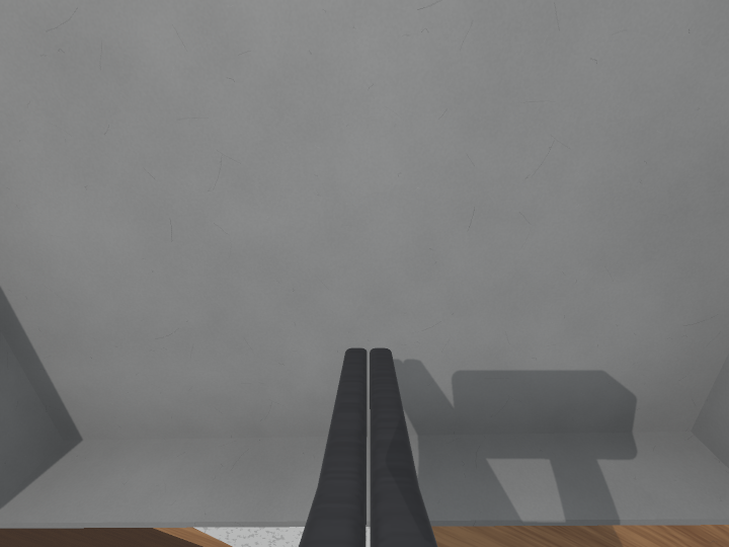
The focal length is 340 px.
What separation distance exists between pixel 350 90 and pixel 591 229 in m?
0.087

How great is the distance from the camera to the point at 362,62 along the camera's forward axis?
92mm

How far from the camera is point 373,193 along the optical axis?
10.7 cm

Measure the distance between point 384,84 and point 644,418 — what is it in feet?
0.546

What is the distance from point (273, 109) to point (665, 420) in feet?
0.632

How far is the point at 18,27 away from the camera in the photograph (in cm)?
9.0

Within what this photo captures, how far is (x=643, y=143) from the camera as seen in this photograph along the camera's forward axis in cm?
9.9

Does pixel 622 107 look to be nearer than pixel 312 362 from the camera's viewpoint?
Yes

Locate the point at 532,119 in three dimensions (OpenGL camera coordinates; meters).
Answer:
(0.048, 0.044, -0.097)

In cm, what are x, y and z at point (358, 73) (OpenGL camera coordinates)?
(-0.2, 5.5, -9.3)

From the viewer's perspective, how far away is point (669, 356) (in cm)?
13.0

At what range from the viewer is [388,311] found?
124 millimetres

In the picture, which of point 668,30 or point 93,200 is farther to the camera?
point 93,200

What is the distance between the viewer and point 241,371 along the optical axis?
0.449 feet

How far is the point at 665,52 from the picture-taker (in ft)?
0.295

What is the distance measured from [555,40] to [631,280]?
0.081 metres

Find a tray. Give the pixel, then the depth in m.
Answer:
(368, 226), 0.111 m

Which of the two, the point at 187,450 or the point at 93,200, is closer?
the point at 93,200
